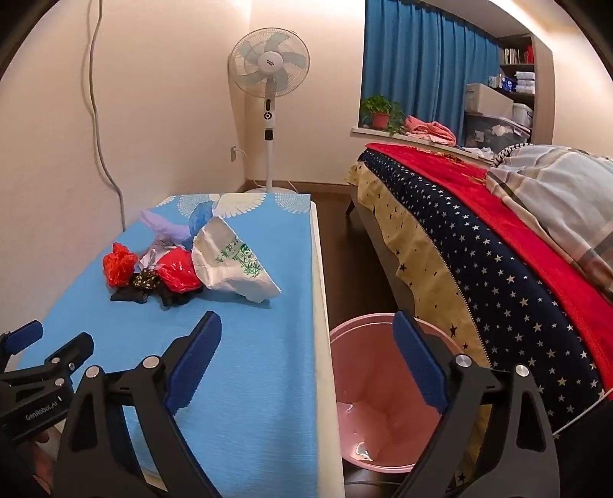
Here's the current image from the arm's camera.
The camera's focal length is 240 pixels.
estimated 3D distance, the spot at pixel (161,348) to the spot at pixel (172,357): 22 cm
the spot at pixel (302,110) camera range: 136 cm
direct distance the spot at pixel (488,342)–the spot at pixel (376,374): 23 cm
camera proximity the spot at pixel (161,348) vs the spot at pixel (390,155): the spot at pixel (161,348)
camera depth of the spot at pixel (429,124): 145 cm
